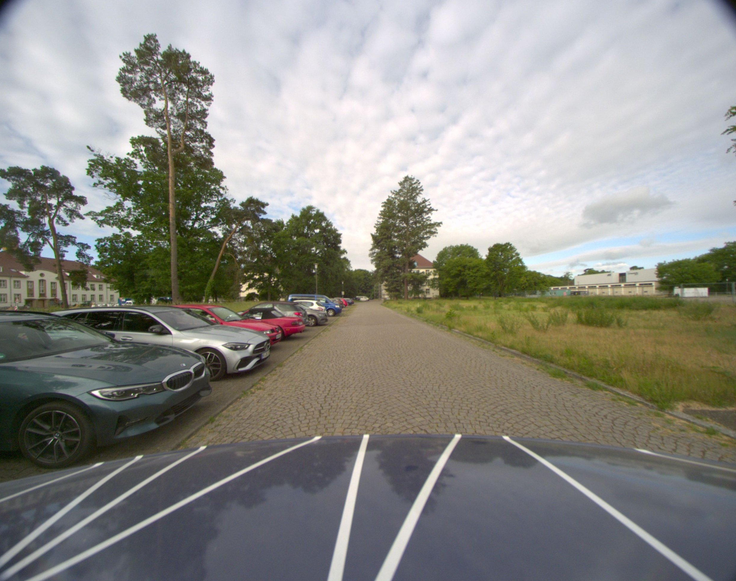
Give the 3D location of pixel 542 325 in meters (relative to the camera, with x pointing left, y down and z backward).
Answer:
(-8.03, 1.62, -12.47)

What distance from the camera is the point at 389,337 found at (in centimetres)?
1060

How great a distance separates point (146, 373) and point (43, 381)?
2.73 ft

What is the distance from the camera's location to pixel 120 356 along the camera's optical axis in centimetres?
381

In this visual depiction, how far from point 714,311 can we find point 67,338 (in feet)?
75.8

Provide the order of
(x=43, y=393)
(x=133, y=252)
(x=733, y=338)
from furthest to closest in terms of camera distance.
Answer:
(x=133, y=252), (x=733, y=338), (x=43, y=393)

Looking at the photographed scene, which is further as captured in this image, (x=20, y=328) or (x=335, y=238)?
(x=335, y=238)

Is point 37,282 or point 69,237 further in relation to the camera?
point 37,282

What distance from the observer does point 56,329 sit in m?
3.86

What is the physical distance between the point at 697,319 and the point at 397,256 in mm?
56687

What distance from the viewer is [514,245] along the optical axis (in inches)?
2066

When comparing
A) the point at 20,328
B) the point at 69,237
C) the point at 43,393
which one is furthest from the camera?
the point at 69,237

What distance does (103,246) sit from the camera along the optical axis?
5902 cm

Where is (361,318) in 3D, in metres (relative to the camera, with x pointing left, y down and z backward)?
(0.47, 2.14, -20.23)

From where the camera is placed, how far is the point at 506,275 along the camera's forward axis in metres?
49.8

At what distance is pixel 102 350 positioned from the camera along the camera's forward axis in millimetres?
3987

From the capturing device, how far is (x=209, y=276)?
46.9 metres

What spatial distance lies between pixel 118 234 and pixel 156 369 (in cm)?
7522

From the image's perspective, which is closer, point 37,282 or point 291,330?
point 291,330

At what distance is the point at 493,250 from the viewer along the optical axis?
54636 mm

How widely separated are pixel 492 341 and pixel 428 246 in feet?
180

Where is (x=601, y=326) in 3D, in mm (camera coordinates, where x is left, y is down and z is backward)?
(-9333, 1448, -10809)

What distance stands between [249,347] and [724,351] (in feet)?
35.5
